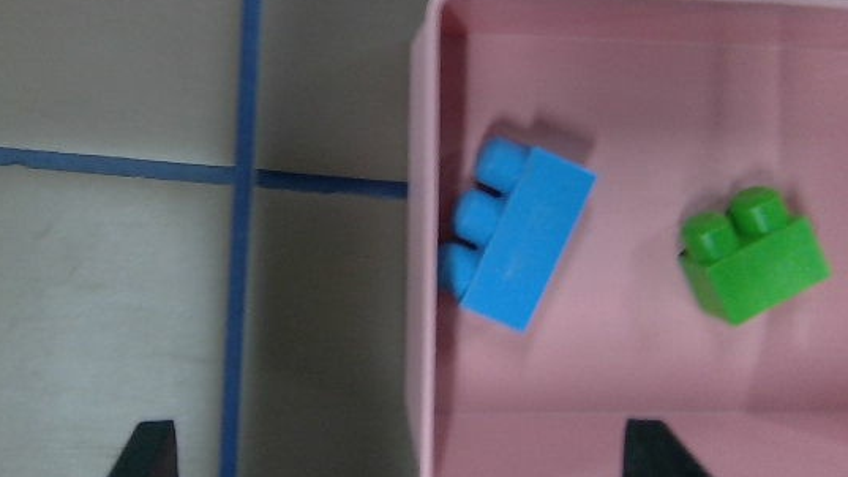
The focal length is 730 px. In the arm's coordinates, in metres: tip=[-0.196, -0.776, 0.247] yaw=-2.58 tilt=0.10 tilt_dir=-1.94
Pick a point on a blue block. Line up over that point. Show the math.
Blue block: pixel (514, 225)
Where the gripper would land: (337, 247)
Offset right in the image ~ 0.091 m
Offset up in the image ~ 0.015 m
Image right, in the arm's axes = (cos(yaw), sin(yaw)) = (cos(-2.58), sin(-2.58)) = (-0.846, -0.533)
Image up, in the arm's axes = (-sin(yaw), cos(yaw)) = (0.533, -0.846)
Move = offset right * image right + offset up * image up = 0.091 * (-0.846, -0.533) + 0.015 * (0.533, -0.846) = (-0.069, -0.061) m
New position = tip + move = (-0.196, -0.776) + (-0.069, -0.061) = (-0.265, -0.837) m
Length of the move = sqrt((-0.069)**2 + (-0.061)**2) = 0.092 m
Lined up already (within 0.02 m)? 0.092 >= 0.02, so no
